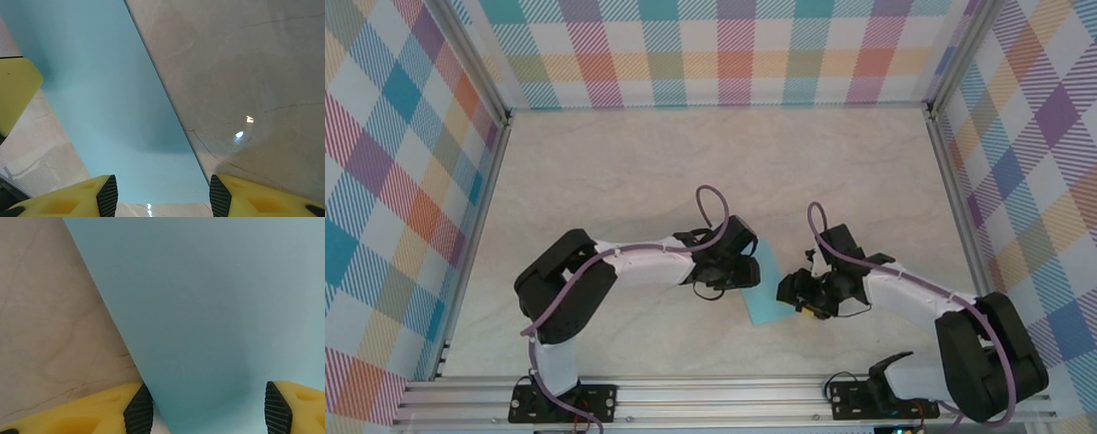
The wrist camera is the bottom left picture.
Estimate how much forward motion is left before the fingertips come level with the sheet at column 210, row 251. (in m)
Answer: roughly 0.018 m
